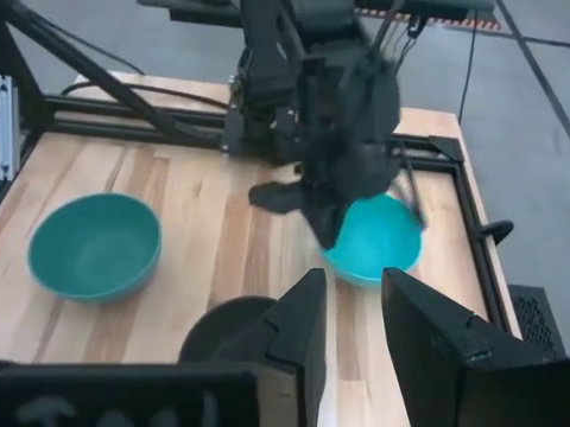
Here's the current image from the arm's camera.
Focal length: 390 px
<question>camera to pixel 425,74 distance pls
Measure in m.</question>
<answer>2.491 m</answer>
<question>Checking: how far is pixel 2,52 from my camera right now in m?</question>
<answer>0.561 m</answer>
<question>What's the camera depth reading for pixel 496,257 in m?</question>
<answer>0.596 m</answer>
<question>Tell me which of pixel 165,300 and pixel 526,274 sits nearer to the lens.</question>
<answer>Pixel 165,300</answer>
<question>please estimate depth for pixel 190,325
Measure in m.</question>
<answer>0.508 m</answer>
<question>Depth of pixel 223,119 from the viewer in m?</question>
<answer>0.712 m</answer>
